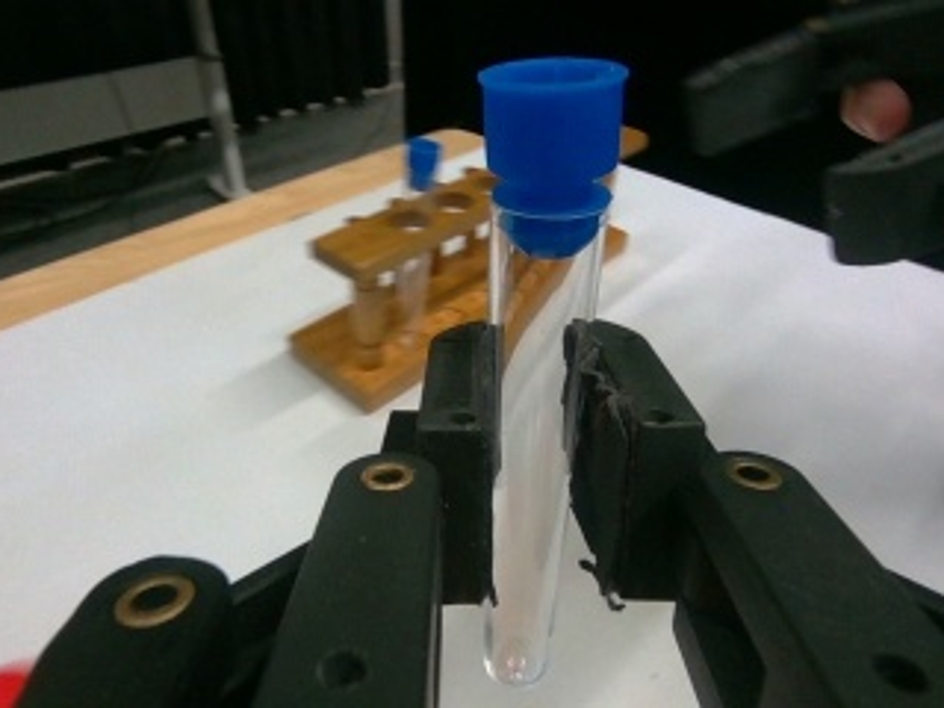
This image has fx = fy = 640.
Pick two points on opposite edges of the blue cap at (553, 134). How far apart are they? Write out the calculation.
Physical span ≈ 2.0 cm
Edge pixels: (553, 60), (553, 255)
Span in pixels = 255 - 60 = 195 px
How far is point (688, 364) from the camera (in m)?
0.363
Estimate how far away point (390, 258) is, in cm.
28.2
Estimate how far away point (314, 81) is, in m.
2.369
